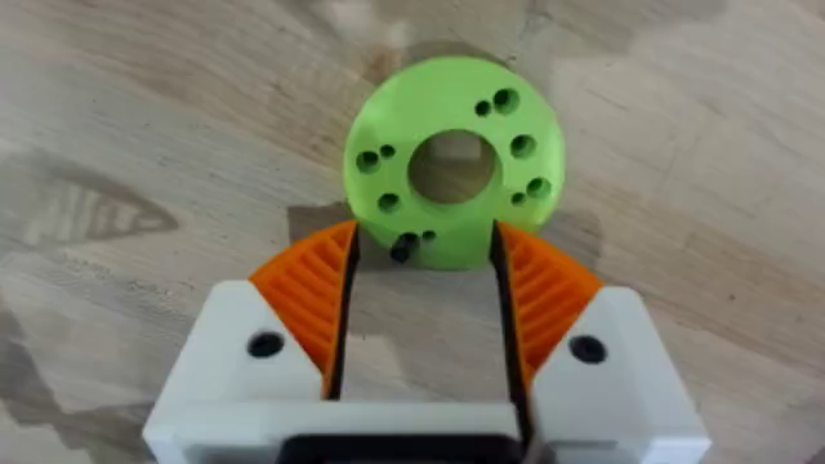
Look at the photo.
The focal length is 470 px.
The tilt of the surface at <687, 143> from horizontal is 0 deg.
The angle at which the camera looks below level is 67 deg.
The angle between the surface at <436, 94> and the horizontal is 7 deg.
